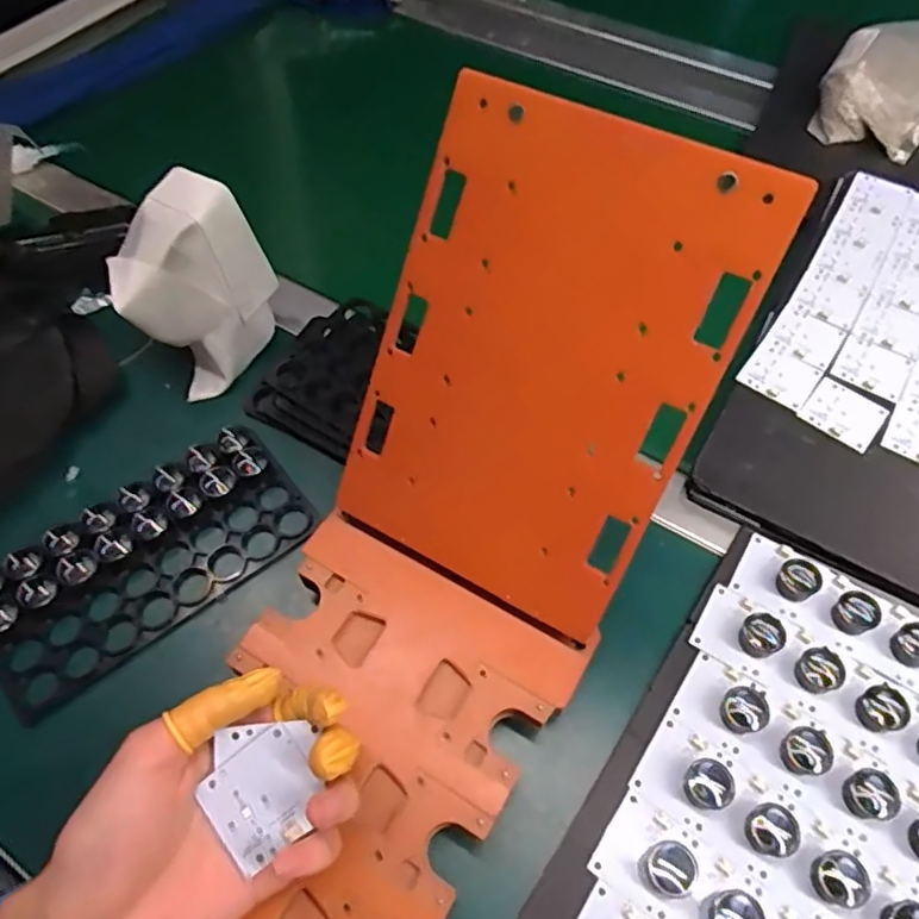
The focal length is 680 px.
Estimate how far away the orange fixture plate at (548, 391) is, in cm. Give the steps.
Edges: (639, 122), (486, 595)
Physical span ≈ 24.2 cm
Span in the image = √((639 − 486)² + (595 − 122)²) = 497 px
Depth = focal length × physical span / span in the image = 680 × 24.2 / 497 = 33.1 cm
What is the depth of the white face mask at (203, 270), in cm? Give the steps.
Edges: (137, 209), (257, 357)
Physical span ≈ 13.0 cm
Span in the image = √((257 − 137)² + (357 − 209)²) = 191 px
Depth = focal length × physical span / span in the image = 680 × 13.0 / 191 = 46.3 cm
